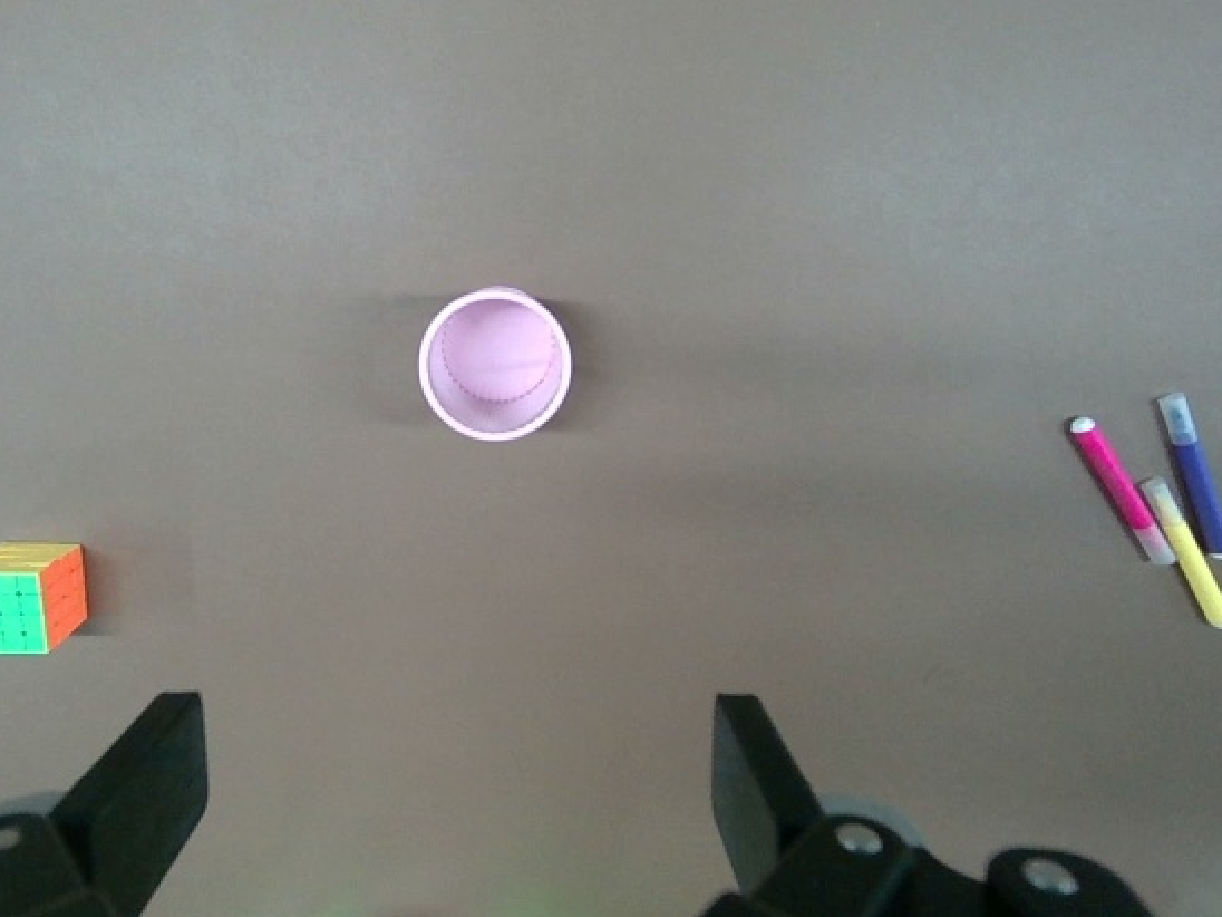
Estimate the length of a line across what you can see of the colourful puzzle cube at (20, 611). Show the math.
Real size: about 7.9 cm
Edge pixels: (20, 543), (20, 652)
Apparent size = 652 - 543 = 109 px
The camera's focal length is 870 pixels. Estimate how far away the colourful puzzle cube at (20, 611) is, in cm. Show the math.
Distance from the camera = focal length * real size / apparent size = 870 * 7.9 / 109 = 63.1 cm
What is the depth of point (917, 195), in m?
0.58
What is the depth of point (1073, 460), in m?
0.62
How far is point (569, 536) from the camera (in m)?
0.63
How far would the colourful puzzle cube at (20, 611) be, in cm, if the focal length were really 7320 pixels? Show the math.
Distance from the camera = focal length * real size / apparent size = 7320 * 7.9 / 109 = 530.5 cm
